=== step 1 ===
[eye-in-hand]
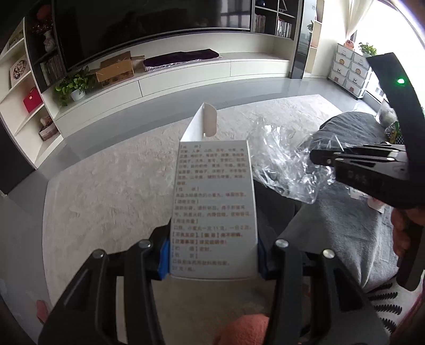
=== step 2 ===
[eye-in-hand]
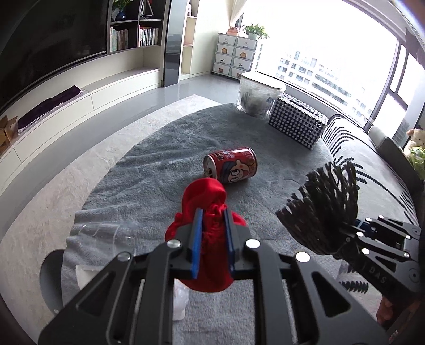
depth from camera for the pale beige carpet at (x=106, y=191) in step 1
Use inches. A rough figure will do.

About 28 in

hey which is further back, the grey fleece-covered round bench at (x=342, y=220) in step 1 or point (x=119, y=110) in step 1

Point (x=119, y=110) in step 1

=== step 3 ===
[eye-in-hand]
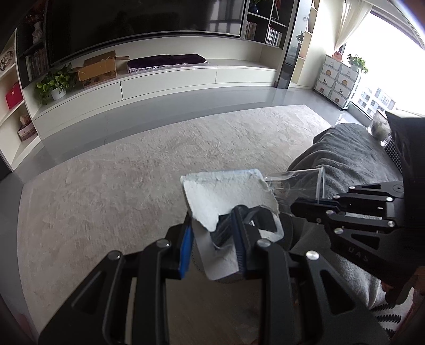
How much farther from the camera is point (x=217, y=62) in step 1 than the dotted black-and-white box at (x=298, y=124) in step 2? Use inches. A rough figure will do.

32 in

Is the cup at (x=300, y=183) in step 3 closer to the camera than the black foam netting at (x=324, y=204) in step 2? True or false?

False

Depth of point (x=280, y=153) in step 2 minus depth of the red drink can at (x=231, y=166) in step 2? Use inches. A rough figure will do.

About 5 in

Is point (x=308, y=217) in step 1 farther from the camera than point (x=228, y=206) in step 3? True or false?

True

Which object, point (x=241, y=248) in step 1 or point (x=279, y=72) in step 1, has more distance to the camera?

Point (x=279, y=72) in step 1

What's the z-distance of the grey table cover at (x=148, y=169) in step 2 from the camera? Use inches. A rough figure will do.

About 12 in

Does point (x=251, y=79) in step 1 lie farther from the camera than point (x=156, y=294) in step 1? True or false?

True

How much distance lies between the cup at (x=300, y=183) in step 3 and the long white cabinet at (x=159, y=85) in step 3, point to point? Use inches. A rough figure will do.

About 55 in

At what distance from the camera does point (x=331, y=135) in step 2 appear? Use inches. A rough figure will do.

About 33 in

